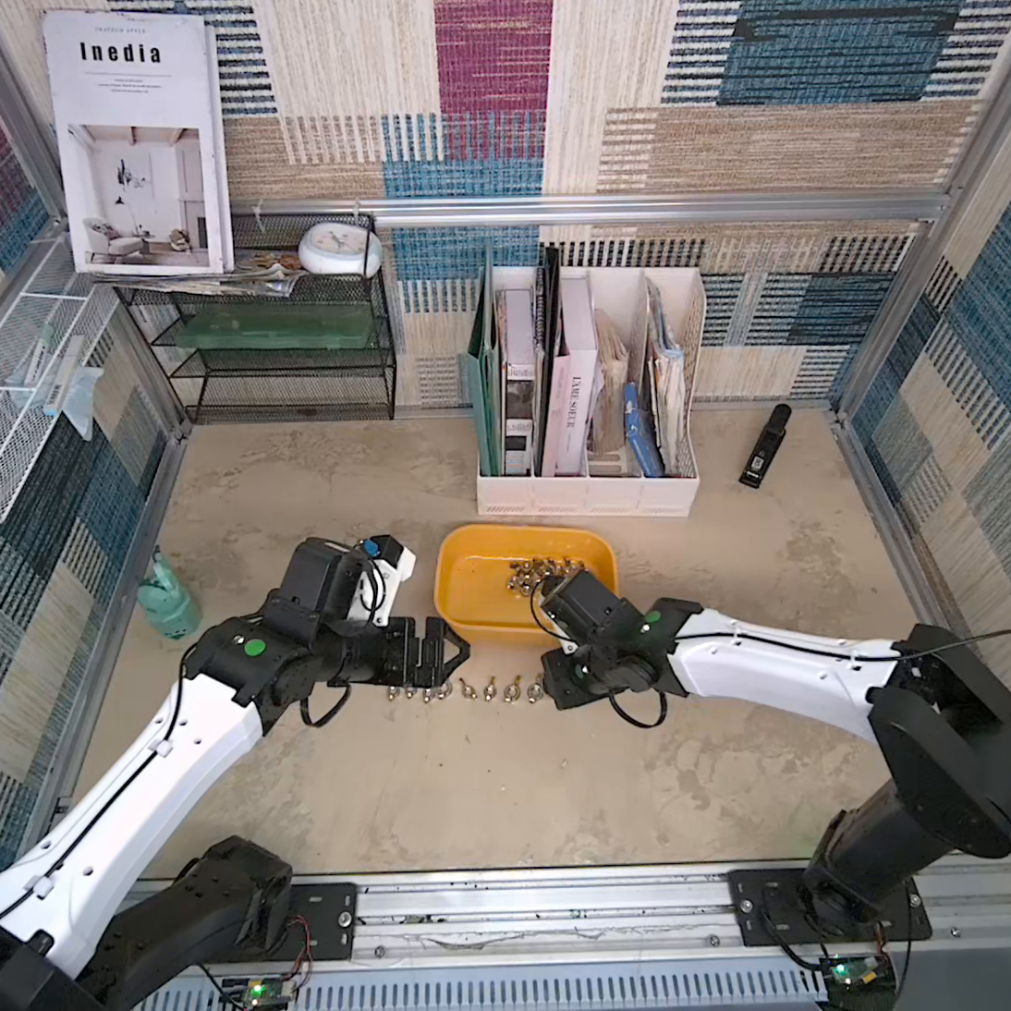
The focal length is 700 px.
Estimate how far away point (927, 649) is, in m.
0.48
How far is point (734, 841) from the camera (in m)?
0.80
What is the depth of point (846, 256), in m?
1.05
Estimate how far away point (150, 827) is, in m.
0.45
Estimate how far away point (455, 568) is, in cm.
102.4
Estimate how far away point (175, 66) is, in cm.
76.0
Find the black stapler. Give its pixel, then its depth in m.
(767, 450), 1.121 m
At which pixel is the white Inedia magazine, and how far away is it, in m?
(141, 123), 0.783 m
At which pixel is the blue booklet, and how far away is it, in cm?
(641, 439), 98.8 cm
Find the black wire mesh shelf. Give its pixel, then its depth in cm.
(311, 353), 116.2 cm
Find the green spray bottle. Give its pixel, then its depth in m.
(176, 613), 0.928 m
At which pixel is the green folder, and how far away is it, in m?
(483, 352), 0.856 m
